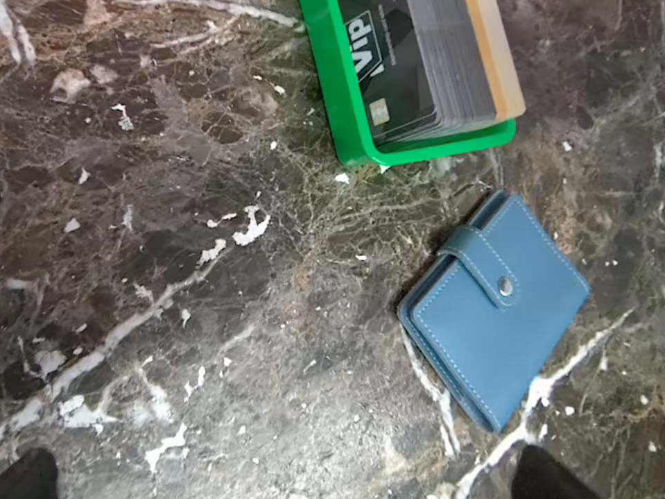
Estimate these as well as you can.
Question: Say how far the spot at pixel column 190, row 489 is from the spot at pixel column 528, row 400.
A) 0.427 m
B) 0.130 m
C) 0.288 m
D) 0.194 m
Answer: D

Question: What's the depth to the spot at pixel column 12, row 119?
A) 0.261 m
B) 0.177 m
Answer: B

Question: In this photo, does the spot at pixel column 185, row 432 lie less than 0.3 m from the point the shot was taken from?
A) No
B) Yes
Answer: B

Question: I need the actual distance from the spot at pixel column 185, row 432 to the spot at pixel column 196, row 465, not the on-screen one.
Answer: 0.013 m.

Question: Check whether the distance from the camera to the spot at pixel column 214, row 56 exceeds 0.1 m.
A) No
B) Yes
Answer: B

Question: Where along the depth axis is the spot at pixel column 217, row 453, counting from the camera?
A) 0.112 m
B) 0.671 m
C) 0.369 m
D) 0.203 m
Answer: D

